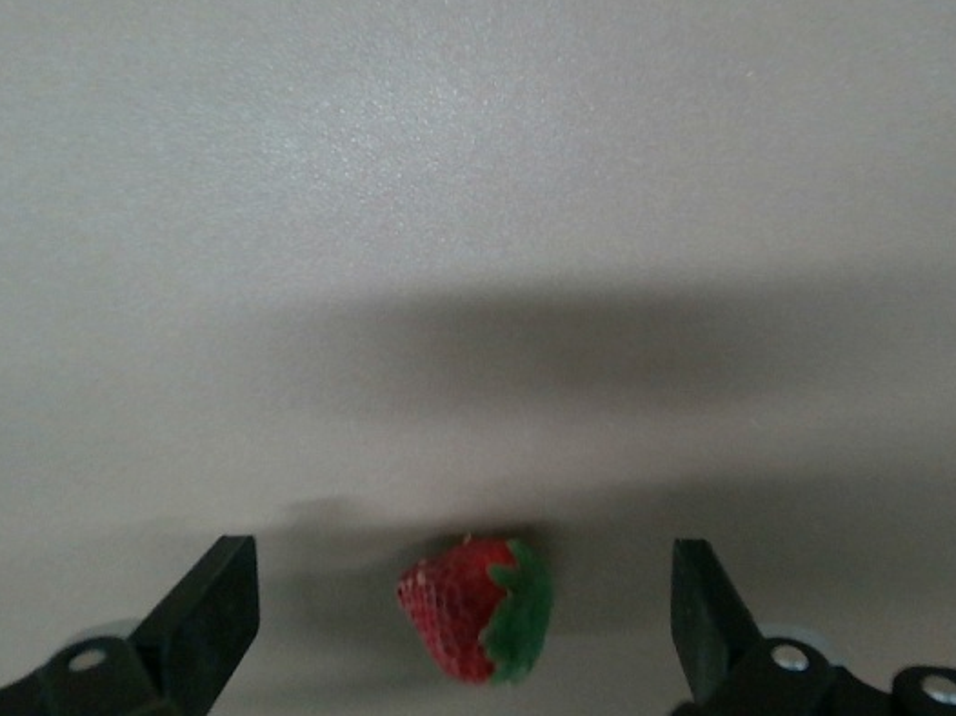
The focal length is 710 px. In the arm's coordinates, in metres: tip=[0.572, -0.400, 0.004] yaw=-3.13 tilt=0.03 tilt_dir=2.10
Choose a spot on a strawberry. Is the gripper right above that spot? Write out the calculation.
Strawberry: pixel (477, 607)
Where the gripper would land: (466, 554)
Error right in the image: about 0.002 m
Error up in the image: about -0.008 m
Image right, in the arm's axes = (cos(yaw), sin(yaw)) = (cos(-3.13), sin(-3.13)) = (-1.000, -0.012)
Image up, in the arm's axes = (-sin(yaw), cos(yaw)) = (0.012, -1.000)
Move = error right * image right + error up * image up = 0.002 * (-1.000, -0.012) + (-0.008) * (0.012, -1.000) = (-0.002, 0.008) m
New position = tip + move = (0.572, -0.400) + (-0.002, 0.008) = (0.570, -0.392) m
Length of the move = sqrt((-0.002)^2 + 0.008^2) = 0.008 m
Lined up (within 0.02 m)? 0.008 < 0.02, so yes
